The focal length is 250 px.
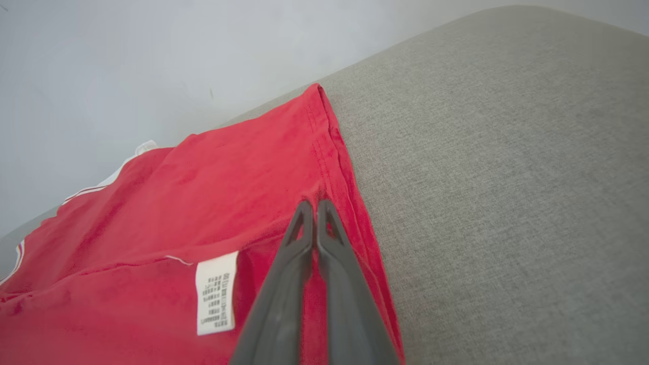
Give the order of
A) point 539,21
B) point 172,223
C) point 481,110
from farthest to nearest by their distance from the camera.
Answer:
point 539,21
point 172,223
point 481,110

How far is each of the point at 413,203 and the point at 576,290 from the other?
83mm

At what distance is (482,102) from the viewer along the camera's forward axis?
0.187 meters

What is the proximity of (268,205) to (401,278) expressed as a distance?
10.6cm

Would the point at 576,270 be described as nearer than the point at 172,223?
Yes

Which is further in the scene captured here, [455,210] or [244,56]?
[244,56]

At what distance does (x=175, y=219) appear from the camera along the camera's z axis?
0.693ft

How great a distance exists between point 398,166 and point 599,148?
4.50 inches

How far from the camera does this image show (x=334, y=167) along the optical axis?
0.180 meters

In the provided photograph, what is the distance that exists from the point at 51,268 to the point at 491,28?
52.2 centimetres

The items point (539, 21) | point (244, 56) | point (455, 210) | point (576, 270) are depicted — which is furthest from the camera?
point (244, 56)

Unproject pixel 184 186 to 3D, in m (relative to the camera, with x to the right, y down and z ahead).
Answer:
(-0.139, -0.015, 0.240)

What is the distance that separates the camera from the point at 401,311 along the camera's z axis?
119 mm

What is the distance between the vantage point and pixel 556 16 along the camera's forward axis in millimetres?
249

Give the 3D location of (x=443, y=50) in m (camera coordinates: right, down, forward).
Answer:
(0.125, -0.162, 0.259)

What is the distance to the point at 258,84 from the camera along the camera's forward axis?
1.548 ft

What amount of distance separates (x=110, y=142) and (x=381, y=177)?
60.2 cm

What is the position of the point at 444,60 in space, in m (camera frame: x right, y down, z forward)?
(0.118, -0.141, 0.243)

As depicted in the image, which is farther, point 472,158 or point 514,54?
point 514,54

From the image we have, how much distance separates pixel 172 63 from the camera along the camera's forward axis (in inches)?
16.70

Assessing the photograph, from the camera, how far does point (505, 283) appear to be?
0.370 feet

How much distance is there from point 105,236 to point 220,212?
5.75 inches

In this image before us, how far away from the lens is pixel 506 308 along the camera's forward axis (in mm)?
107
